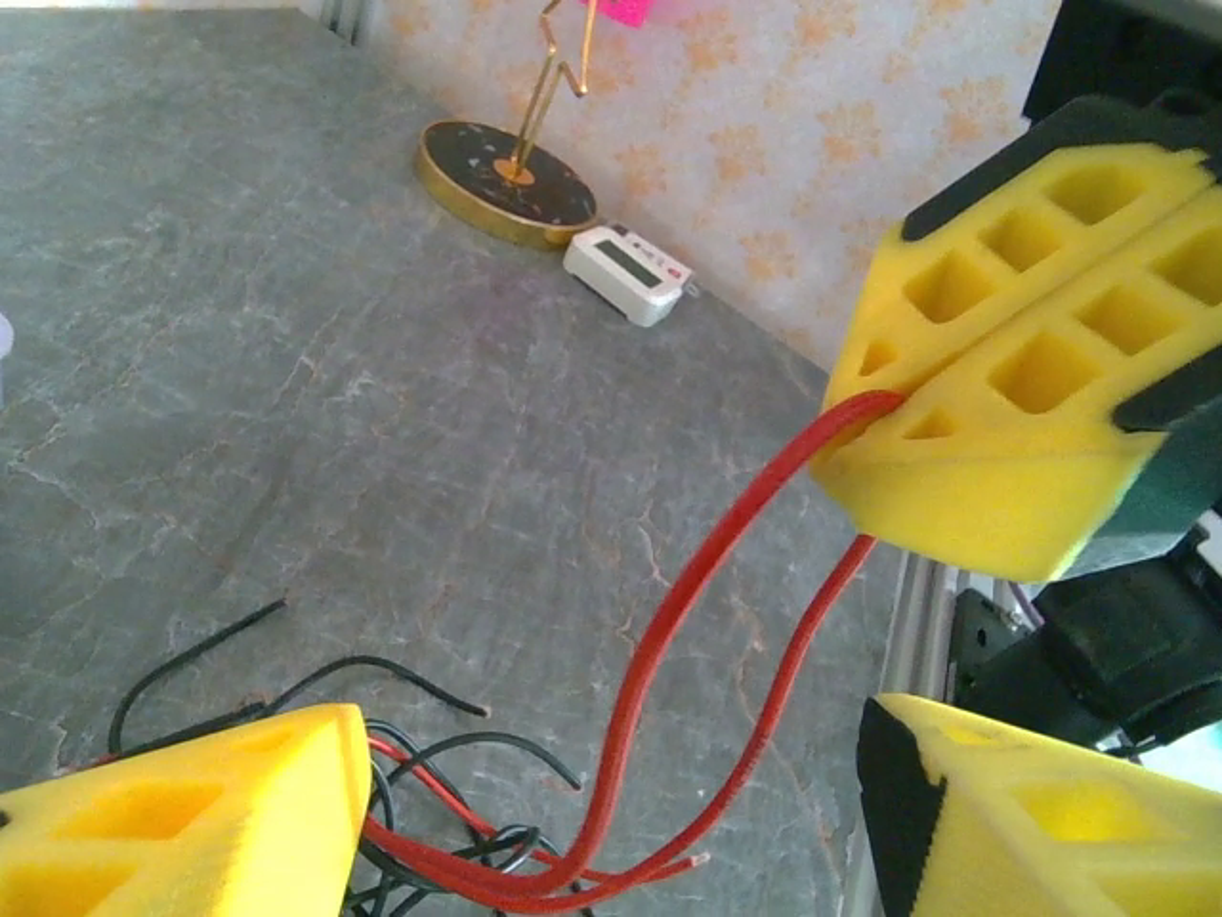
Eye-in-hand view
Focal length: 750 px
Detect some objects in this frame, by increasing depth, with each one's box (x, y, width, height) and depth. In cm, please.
1. black wire: [107, 598, 179, 157], 27.3 cm
2. white digital device: [563, 225, 130, 102], 57.2 cm
3. round gold lamp base: [416, 120, 180, 128], 58.5 cm

